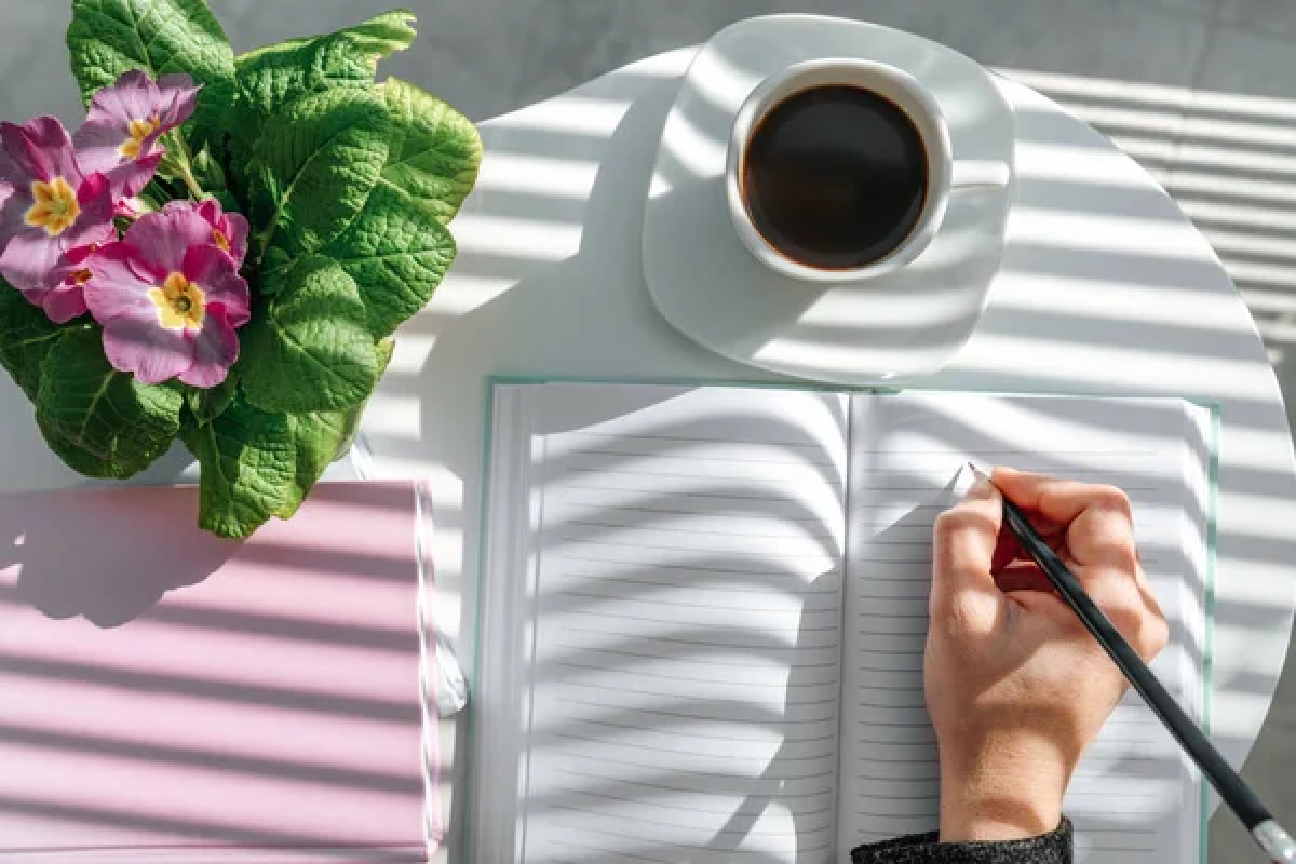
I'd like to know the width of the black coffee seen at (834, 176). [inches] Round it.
3 in.
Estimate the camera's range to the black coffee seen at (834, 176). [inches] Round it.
30 in.
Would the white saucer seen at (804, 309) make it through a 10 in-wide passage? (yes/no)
Yes.
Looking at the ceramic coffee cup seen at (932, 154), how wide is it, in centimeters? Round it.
8 cm.
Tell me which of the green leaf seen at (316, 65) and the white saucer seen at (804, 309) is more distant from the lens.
The white saucer.
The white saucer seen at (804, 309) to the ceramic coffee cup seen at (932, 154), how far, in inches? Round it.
3 in.
